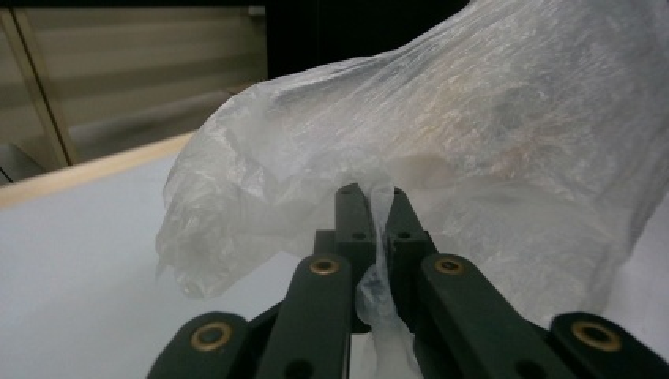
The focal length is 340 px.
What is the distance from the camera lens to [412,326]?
0.08 m

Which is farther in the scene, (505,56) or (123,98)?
(123,98)

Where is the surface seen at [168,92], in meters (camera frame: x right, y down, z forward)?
(-0.743, -0.434, 1.518)

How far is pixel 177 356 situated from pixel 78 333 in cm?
22.7

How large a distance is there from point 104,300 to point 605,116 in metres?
0.33

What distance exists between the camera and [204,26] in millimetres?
1498

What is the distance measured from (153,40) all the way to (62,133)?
0.50 m

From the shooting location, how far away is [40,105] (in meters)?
1.18

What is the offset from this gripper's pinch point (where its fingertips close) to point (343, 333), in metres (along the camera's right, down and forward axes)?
(-0.008, 0.015, -0.059)

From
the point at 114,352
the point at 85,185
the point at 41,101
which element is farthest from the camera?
the point at 41,101

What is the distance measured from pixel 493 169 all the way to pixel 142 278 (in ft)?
0.83

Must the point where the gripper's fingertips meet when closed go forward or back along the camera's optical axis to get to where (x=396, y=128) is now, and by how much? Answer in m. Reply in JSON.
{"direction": "forward", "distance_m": 0.055}

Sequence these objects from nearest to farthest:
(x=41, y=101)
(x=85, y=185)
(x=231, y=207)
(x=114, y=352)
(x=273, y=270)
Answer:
(x=231, y=207)
(x=114, y=352)
(x=273, y=270)
(x=85, y=185)
(x=41, y=101)

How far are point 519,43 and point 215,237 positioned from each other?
182 mm

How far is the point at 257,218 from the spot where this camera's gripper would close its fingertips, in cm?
6.6

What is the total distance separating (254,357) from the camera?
0.06m

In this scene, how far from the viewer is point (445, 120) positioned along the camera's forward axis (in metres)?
0.17

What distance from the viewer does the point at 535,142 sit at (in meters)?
0.17

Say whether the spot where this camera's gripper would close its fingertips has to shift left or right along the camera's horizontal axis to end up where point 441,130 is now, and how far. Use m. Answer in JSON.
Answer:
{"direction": "right", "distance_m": 0.043}

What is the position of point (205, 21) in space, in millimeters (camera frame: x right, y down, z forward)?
(-565, -739, 1493)

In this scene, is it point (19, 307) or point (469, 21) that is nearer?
point (469, 21)

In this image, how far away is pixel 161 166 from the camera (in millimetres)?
377

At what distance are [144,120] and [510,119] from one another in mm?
1663

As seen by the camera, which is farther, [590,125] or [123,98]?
[123,98]

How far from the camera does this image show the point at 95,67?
1256 millimetres

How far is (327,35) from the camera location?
1.32 m

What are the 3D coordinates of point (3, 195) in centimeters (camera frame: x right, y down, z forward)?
(-32.2, 0.5, 33.2)
